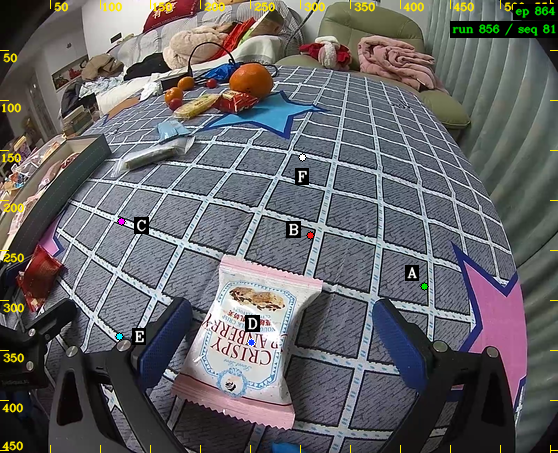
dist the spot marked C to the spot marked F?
17.0 centimeters
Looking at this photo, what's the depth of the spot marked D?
8.9 centimeters
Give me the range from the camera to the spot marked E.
9.4 centimeters
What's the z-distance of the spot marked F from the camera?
18.3 centimeters
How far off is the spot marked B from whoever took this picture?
13.6 centimeters
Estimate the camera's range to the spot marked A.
11.4 centimeters
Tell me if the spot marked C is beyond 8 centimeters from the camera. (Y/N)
Y
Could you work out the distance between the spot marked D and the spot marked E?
8.7 centimeters
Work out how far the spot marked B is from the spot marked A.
8.4 centimeters
